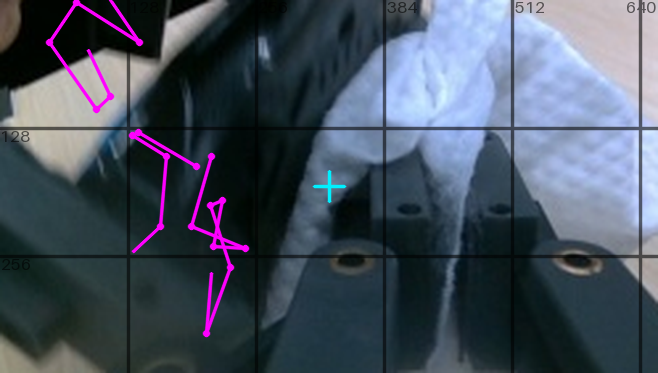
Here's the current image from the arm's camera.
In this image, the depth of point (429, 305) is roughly 7.7 cm.
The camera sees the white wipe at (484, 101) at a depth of 8.8 cm.
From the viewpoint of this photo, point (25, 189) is 7.2 cm away.
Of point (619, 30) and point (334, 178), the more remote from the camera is point (619, 30).
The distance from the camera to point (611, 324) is 5.7 cm.
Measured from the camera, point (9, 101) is 44.3 cm away.
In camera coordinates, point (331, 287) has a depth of 6.5 cm.
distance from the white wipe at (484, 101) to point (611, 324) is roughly 4.2 cm
